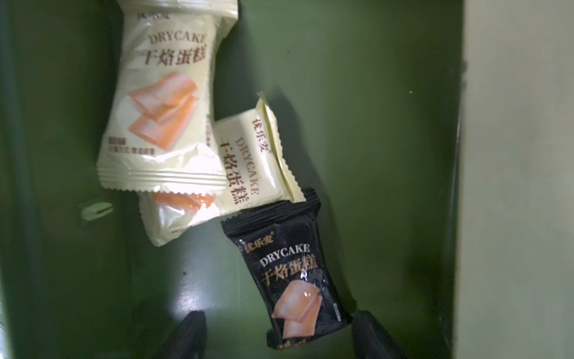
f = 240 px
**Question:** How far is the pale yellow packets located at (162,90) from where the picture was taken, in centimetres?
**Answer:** 10.0

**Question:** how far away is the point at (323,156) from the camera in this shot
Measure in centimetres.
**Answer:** 13.2

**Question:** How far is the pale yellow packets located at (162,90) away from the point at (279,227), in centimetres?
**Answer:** 7.7

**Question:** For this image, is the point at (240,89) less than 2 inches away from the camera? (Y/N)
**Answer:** N

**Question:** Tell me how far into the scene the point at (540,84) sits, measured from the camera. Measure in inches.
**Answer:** 2.8

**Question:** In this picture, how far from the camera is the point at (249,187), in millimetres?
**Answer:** 117

